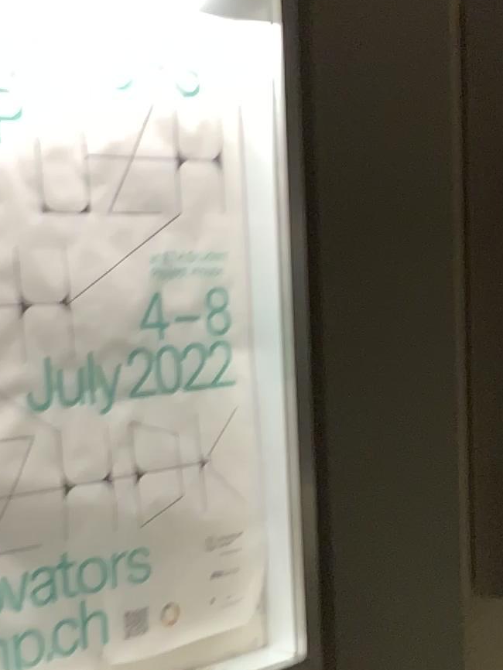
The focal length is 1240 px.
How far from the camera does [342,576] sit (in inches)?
107

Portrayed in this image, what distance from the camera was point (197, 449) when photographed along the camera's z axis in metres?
2.49

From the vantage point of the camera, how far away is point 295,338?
263cm

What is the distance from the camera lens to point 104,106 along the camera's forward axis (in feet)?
7.69

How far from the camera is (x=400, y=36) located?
9.13 ft

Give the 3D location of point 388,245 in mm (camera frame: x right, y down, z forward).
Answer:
(305, -196, 2781)

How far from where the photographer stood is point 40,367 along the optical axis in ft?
7.34

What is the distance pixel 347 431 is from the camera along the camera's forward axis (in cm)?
272

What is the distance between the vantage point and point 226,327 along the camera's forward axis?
2.55m

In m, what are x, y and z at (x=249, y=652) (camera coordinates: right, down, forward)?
(0.00, 0.68, 2.59)

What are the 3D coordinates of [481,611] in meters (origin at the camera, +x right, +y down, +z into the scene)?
(0.60, 0.72, 3.17)

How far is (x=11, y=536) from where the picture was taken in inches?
86.4
